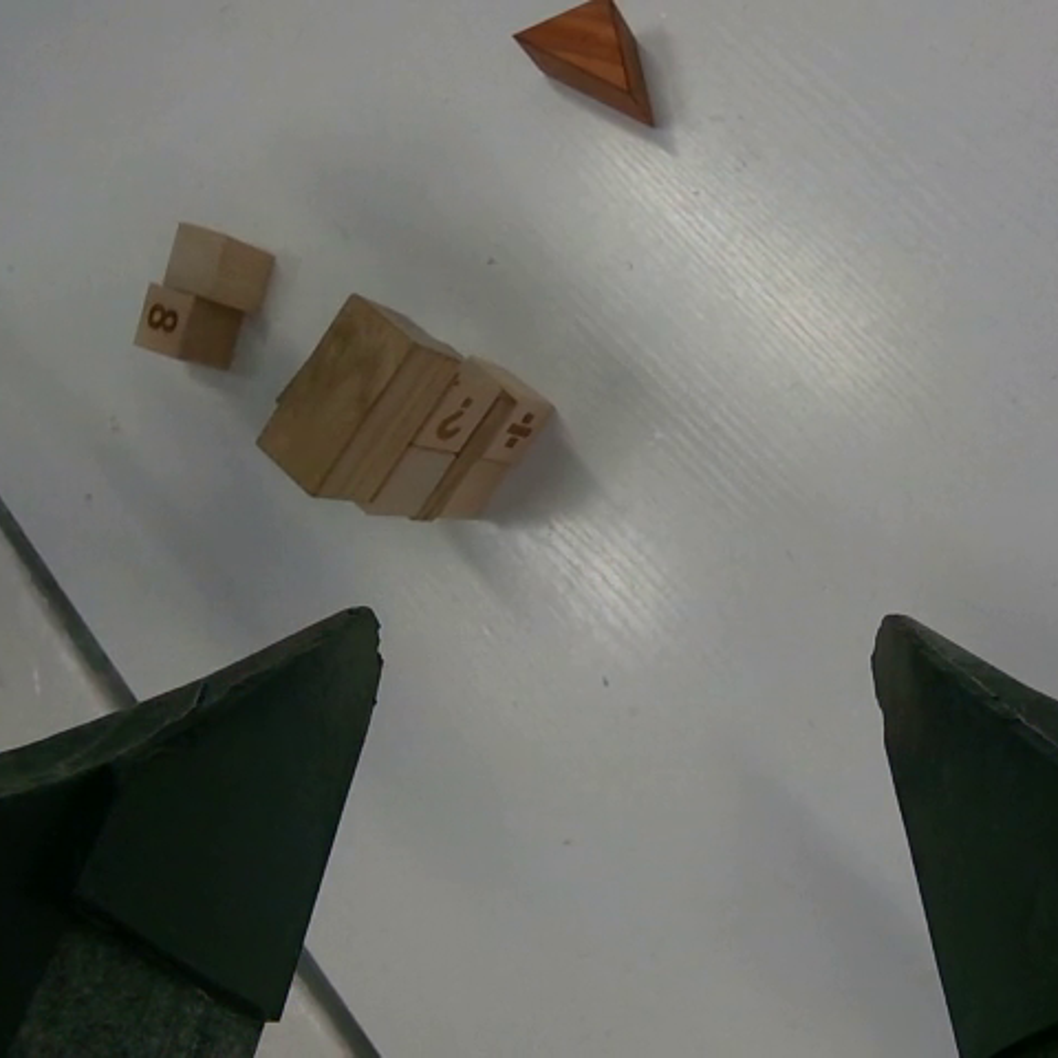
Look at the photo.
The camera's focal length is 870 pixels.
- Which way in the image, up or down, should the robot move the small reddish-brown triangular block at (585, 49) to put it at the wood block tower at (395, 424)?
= down
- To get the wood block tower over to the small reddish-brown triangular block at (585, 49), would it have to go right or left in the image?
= right
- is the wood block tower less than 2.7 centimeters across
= No.
